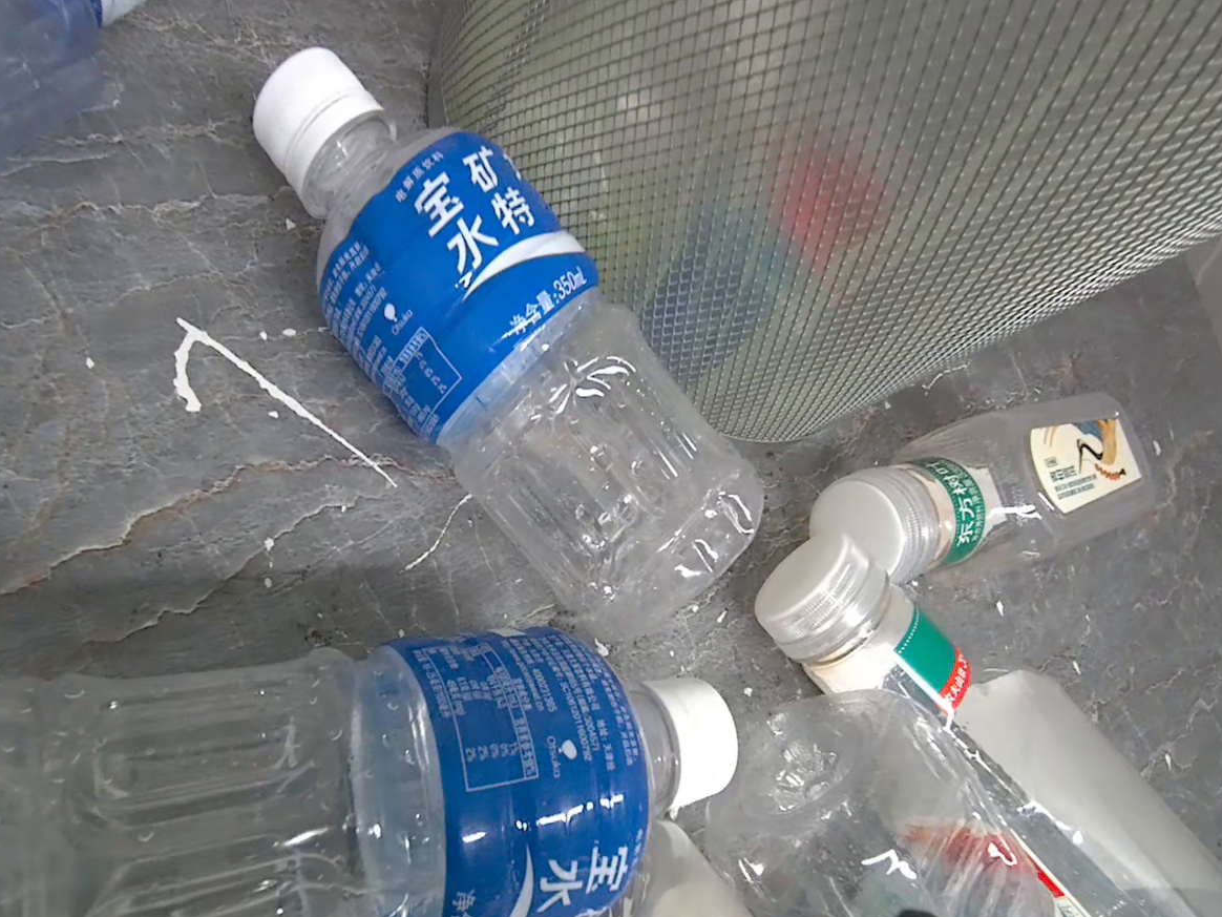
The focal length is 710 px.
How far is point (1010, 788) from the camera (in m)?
0.22
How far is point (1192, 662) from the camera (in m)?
0.41
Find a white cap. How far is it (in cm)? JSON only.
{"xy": [694, 707], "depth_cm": 18.0}
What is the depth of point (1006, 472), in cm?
26.4
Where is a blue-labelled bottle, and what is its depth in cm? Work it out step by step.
Location: (519, 370)
Edges: (276, 71), (704, 588)
Size in the image = √((704 − 276)² + (588 − 71)²) = 671 px
Actual size ≈ 16.1 cm
Distance = focal length × actual size ÷ size in the image = 710 × 16.1 ÷ 671 = 17.0 cm
